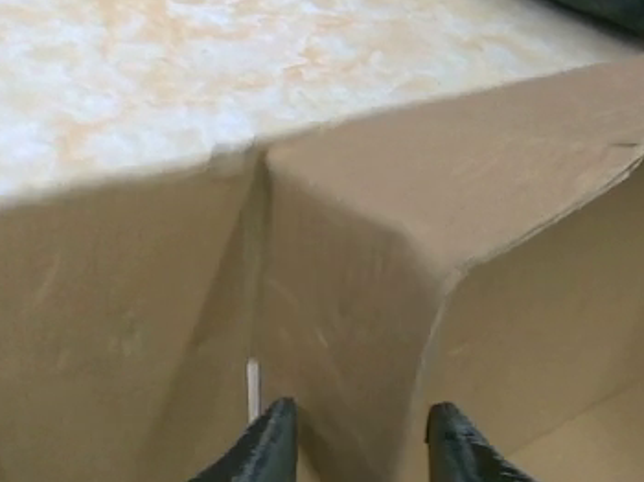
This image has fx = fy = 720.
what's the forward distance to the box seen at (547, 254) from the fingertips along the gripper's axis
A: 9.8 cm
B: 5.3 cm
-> A
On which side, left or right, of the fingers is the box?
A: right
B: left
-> A
